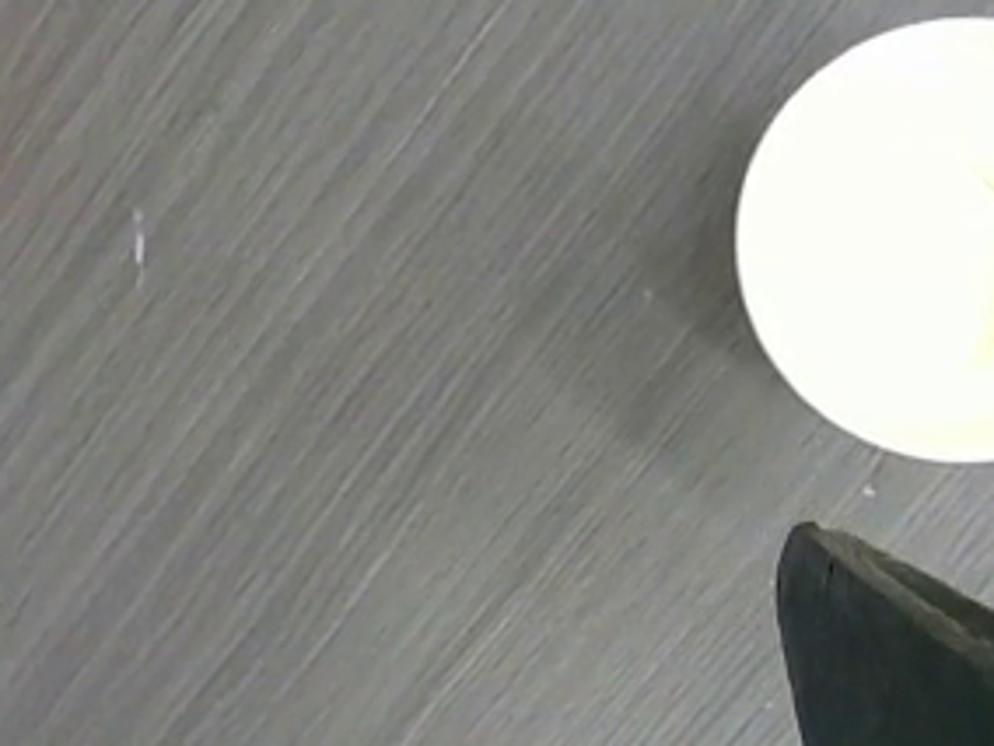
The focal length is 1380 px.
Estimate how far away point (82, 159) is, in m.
0.404
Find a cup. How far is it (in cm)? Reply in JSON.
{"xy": [964, 215], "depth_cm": 35.3}
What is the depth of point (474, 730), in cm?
38.6
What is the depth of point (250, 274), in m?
0.395
